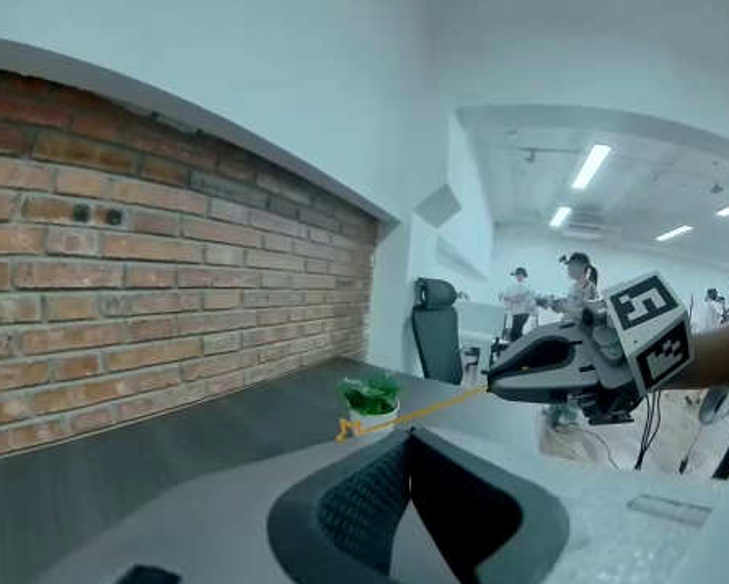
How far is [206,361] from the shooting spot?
616 millimetres

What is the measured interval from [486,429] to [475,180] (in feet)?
10.880

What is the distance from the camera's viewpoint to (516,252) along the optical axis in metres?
4.590

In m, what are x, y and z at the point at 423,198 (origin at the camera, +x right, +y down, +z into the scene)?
(0.279, -0.468, 1.152)

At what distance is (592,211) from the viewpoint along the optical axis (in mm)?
3702

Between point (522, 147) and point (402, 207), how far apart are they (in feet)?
9.172

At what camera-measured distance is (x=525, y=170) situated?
311.2 cm

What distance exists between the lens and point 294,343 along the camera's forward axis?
2.912 feet

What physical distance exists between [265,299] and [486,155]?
364.5cm

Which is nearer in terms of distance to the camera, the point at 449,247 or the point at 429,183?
the point at 429,183

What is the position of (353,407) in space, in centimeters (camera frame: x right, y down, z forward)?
(-2.8, 23.2, 47.4)

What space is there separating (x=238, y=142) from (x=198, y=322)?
0.462 meters

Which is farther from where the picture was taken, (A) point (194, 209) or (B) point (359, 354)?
(B) point (359, 354)

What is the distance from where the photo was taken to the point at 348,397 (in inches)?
19.34

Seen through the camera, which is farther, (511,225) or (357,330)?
(511,225)

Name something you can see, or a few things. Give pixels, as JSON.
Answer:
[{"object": "stick", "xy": [429, 408]}]

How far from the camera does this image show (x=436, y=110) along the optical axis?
3.662 feet

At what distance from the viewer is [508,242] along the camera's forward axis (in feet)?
15.345
